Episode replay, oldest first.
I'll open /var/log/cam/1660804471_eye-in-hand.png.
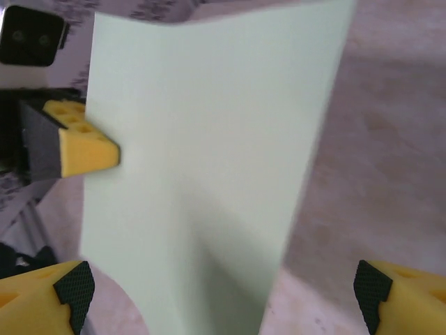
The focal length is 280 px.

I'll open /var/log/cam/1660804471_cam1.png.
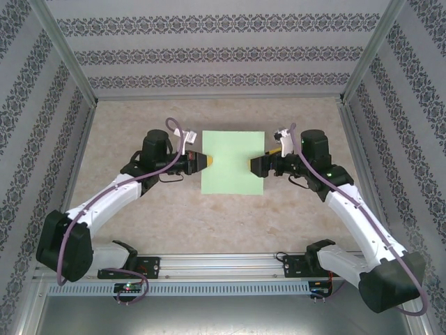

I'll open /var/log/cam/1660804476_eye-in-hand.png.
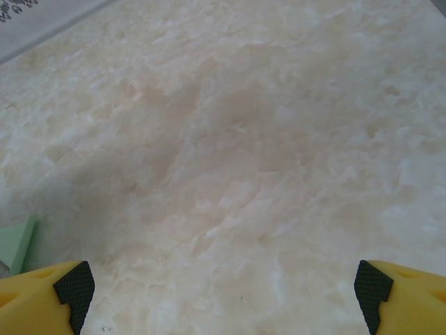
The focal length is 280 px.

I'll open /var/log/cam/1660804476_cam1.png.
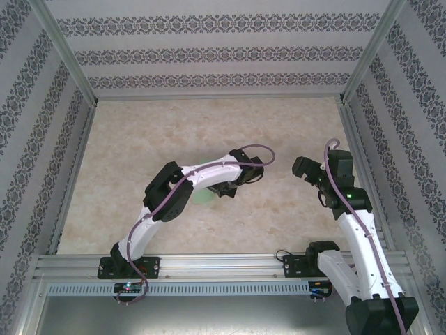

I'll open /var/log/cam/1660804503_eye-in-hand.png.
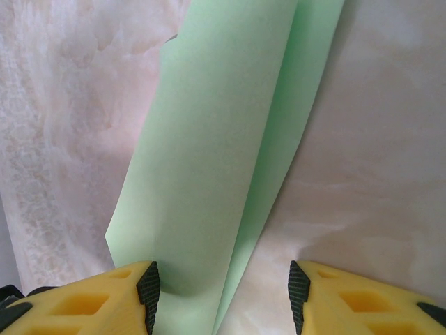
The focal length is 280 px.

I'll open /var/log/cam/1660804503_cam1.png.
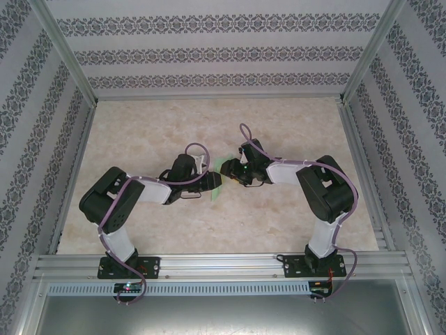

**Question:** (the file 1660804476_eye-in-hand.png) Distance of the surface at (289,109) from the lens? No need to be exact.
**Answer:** Roughly 12 inches

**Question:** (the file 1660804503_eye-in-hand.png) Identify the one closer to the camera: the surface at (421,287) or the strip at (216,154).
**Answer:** The surface at (421,287)

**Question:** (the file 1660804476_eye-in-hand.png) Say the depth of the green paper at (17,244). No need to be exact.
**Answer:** Roughly 14 inches

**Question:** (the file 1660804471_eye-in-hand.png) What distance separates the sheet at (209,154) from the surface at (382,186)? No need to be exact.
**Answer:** Roughly 10 inches

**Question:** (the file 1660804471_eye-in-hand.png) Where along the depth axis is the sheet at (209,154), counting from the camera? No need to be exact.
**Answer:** Roughly 6 inches

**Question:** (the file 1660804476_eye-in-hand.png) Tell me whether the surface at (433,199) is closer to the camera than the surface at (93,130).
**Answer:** Yes

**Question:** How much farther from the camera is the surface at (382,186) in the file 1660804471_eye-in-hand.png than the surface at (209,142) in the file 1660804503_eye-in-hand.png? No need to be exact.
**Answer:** 8 inches

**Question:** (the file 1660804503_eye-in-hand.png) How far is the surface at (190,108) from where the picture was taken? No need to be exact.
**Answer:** Roughly 4 inches

